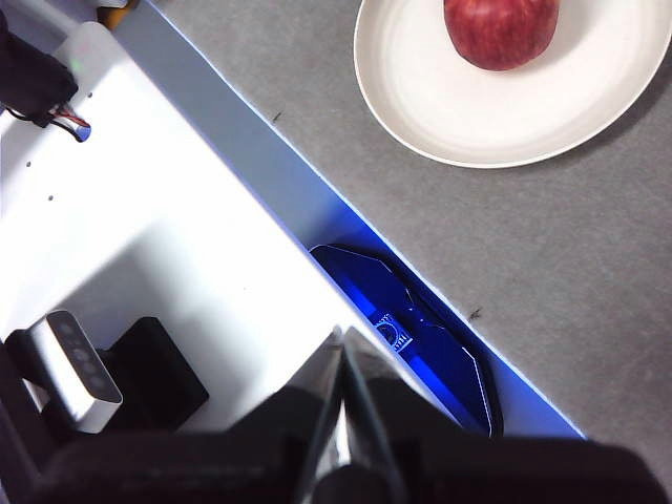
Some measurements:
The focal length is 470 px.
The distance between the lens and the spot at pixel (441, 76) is 34 cm.
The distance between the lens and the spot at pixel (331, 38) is 38 cm.
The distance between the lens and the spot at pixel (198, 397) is 35 cm.
